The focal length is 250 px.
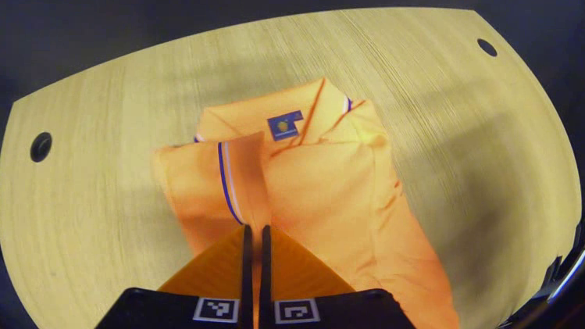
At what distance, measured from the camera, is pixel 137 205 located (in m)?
0.247

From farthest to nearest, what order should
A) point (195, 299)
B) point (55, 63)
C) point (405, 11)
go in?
point (405, 11)
point (55, 63)
point (195, 299)

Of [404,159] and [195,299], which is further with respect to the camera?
[404,159]

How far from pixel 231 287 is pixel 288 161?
0.573 feet

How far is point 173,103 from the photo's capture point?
297mm

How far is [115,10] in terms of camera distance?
0.640 ft

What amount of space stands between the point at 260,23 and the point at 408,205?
1.199 feet

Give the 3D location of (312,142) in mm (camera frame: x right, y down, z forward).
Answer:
(22, -26, 269)

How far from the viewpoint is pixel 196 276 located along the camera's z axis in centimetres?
9.9

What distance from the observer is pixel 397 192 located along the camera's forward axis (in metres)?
0.259

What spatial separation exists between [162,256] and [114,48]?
0.341m

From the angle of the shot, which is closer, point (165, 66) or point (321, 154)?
point (321, 154)

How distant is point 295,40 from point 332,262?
0.340 m

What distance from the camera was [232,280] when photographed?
0.099 metres

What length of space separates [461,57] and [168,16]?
0.500 metres

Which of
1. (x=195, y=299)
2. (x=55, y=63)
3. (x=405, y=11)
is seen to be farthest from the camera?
(x=405, y=11)

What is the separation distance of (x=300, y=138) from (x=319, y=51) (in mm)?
171

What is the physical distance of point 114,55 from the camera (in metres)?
0.284

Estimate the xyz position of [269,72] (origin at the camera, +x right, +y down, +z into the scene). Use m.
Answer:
(-0.030, -0.142, 0.318)

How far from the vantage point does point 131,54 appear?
1.016 feet

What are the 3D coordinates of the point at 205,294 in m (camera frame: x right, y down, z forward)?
(-0.033, 0.063, 0.086)

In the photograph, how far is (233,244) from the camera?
133mm

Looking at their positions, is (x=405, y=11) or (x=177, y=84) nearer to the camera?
(x=177, y=84)
